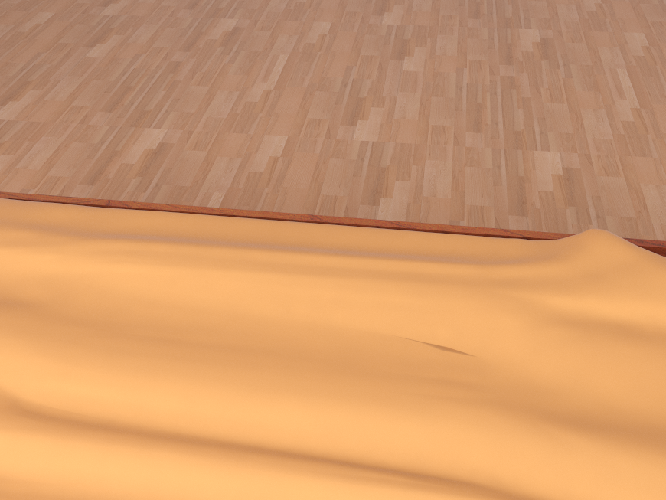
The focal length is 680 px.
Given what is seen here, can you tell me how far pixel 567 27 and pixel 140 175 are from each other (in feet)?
5.36

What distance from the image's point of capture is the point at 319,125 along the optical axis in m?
2.01

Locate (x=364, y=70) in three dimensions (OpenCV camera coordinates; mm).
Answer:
(104, -605, 2268)

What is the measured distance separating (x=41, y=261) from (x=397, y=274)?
1.87 feet

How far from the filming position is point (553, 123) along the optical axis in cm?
198

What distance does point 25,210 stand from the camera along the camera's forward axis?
122 centimetres

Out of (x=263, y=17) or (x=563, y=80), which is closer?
(x=563, y=80)

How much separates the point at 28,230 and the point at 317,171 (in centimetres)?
85

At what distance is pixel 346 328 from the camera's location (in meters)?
0.98

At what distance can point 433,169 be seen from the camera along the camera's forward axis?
1.82 metres

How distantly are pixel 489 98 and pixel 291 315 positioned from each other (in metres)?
1.35

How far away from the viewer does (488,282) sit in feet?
3.36

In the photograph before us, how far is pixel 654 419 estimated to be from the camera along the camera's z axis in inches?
33.4

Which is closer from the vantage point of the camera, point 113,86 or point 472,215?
point 472,215

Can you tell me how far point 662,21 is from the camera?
248 cm

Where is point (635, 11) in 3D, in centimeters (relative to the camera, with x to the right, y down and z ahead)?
(115, -90, 255)

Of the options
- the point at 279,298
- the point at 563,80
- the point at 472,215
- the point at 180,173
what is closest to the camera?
the point at 279,298

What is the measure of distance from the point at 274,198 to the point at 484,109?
0.74 metres

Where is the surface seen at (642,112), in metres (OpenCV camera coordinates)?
(0.92, -0.41, 2.01)

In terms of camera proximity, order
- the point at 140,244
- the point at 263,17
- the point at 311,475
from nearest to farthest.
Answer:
the point at 311,475
the point at 140,244
the point at 263,17

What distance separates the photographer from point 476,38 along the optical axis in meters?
2.42

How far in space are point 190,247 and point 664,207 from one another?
1.20m

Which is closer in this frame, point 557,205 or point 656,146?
point 557,205
